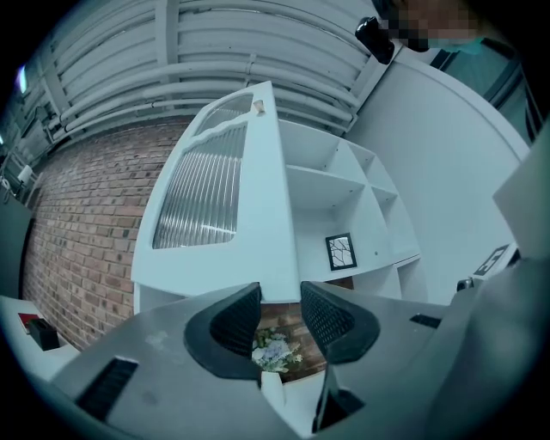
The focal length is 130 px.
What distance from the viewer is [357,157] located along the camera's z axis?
26.64 inches

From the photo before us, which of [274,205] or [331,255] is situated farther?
[331,255]

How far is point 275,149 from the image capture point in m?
0.144

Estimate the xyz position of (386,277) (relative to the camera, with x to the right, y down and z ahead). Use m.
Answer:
(0.383, 0.203, 0.350)

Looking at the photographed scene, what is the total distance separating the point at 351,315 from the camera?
4.6 cm

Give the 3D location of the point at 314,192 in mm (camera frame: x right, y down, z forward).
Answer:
(146, -107, 489)

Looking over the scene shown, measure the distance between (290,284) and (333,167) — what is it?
28.67 inches

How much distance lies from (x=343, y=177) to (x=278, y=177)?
0.396m

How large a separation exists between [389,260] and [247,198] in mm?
495

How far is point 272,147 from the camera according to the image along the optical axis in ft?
0.478

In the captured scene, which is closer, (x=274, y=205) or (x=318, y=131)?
(x=274, y=205)

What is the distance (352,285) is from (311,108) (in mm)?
1411

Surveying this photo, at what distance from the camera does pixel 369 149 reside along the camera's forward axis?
1.017 meters

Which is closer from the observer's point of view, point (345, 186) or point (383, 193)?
point (345, 186)

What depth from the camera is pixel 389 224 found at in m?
0.567

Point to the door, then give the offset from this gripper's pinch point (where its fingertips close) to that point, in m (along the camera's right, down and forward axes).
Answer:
(258, 231), offset (-0.025, -0.042, 0.007)

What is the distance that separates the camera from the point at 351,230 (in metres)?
0.522

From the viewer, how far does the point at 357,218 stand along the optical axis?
0.500 meters
